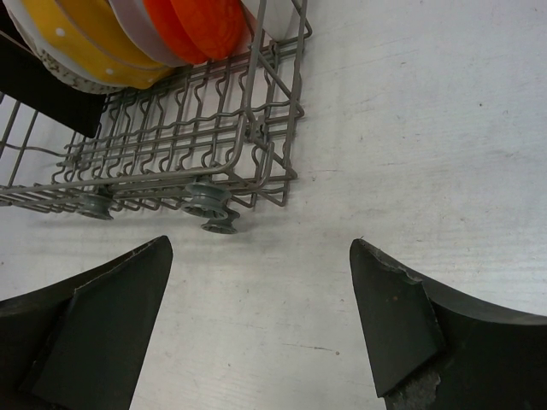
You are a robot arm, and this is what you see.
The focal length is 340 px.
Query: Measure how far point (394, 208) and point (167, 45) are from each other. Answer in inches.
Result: 9.6 inches
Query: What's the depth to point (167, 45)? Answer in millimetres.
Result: 303 millimetres
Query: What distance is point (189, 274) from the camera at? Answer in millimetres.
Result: 309 millimetres
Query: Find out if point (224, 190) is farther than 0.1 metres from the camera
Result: yes
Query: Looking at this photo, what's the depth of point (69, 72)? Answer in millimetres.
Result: 323 millimetres
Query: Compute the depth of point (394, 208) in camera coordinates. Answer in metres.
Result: 0.235 metres
